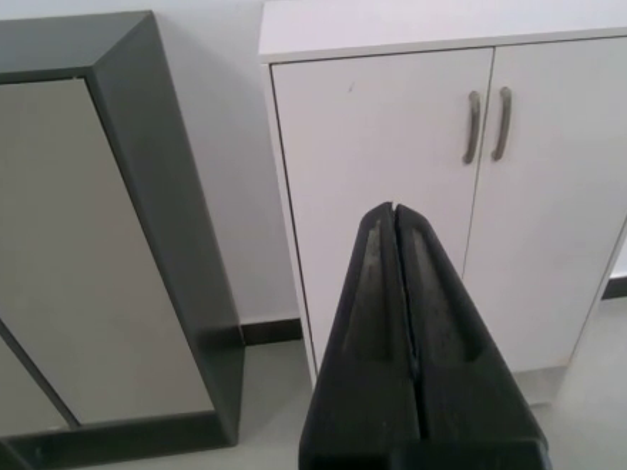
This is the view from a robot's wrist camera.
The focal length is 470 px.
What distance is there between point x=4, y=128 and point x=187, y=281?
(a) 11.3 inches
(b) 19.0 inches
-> a
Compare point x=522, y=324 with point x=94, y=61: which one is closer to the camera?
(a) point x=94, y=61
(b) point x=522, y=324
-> a
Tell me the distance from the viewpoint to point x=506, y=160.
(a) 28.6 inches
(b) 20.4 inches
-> b
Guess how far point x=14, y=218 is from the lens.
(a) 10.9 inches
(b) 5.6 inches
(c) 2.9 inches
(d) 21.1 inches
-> d
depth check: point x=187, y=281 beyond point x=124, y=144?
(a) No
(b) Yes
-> b
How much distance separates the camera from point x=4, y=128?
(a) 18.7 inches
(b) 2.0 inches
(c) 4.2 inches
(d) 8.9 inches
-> a
